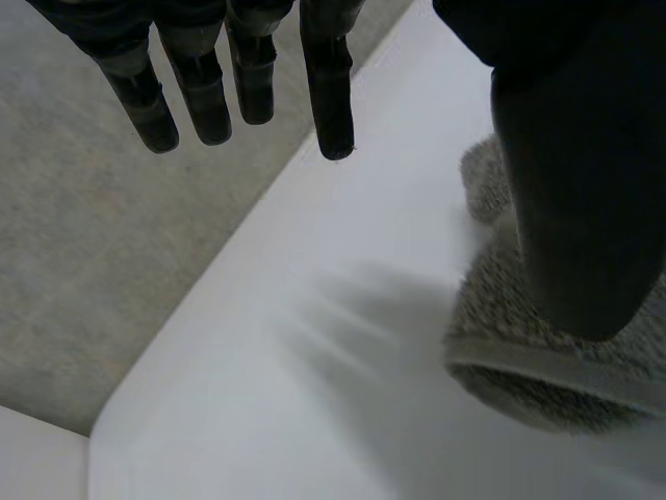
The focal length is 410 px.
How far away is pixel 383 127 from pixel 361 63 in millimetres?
250

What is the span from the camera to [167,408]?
0.41 meters

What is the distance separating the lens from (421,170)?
1.162ft

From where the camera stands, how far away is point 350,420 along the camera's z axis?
0.25 meters

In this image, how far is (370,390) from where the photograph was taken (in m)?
0.25

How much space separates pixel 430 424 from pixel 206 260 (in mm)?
435

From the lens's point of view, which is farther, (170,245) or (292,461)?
(170,245)

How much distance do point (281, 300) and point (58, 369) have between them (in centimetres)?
33.3

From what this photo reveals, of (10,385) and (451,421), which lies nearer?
(451,421)

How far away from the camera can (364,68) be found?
2.064ft

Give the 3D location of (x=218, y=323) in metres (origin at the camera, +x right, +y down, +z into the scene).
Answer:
(-0.127, 0.077, 0.448)

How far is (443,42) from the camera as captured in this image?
48.5cm

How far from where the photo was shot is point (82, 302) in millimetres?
506

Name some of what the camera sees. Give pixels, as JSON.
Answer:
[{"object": "towel", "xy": [541, 365]}]

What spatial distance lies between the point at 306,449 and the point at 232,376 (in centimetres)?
13.1

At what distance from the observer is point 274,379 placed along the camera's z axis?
0.32 m

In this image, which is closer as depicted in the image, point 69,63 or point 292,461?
point 292,461

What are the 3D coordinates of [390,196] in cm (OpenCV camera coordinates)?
(5.0, -5.1, 36.3)
